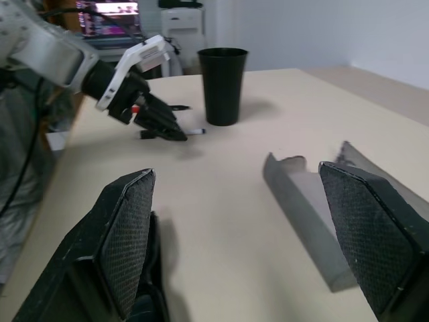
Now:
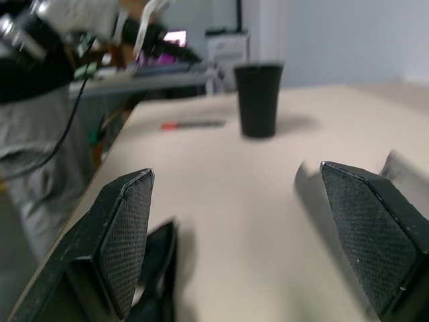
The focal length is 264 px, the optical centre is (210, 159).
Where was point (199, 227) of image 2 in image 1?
[177, 217]
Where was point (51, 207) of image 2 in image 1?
out of view
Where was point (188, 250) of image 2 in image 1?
[169, 240]
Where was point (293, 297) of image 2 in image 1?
[269, 276]
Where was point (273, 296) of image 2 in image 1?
[253, 277]
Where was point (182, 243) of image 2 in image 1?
[162, 233]
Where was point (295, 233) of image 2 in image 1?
[266, 218]
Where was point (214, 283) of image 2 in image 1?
[198, 270]
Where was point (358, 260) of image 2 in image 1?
on the gripper
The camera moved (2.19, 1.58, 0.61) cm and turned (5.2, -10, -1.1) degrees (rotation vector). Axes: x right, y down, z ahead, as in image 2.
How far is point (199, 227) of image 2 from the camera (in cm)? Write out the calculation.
Same point in image 1: (177, 217)
Lens distortion: small
With the camera's turn undone = (177, 217) rotated by (-5.2, 10, 1.1) degrees = (222, 242)
Shift in x = 222 − 199 = 23 px
Pixels from centre = 222 − 210 = 12 px
Depth = (focal length × move right − pixels from centre × move ahead) ÷ shift = (264 × 2.19 − 12 × 0.61) ÷ 23 = (578.16 − 7.32) ÷ 23 = 570.84 ÷ 23 = 24.8 cm
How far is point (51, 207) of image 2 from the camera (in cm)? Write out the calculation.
Same point in image 1: out of view, so can't triangulate
Depth ≈ 85.0 cm
